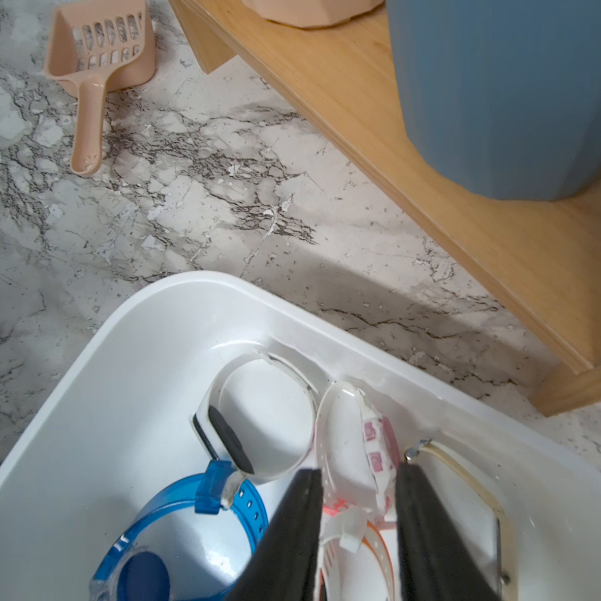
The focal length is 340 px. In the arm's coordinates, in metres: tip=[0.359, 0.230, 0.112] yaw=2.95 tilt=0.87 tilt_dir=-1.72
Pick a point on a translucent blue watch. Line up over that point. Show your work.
Translucent blue watch: at (130, 576)
Where the gripper would land: (358, 471)
Gap right in the picture ≈ -0.104 m
Gap up in the picture ≈ -0.041 m
Picture right, in the arm's axes = (cos(yaw), sin(yaw)) = (cos(2.95), sin(2.95)) = (-0.982, 0.190)
Picture up, in the arm's axes = (-sin(yaw), cos(yaw)) = (-0.190, -0.982)
Move = gap right * picture right + gap up * picture up = -0.104 * (-0.982, 0.190) + (-0.041) * (-0.190, -0.982) = (0.110, 0.021) m
New position = tip + move = (0.359, 0.230) + (0.110, 0.021) = (0.469, 0.251) m
Length of the move = sqrt(0.110^2 + 0.021^2) = 0.112 m
Lined up before the move (within 0.02 m)? 0.112 >= 0.02, so no
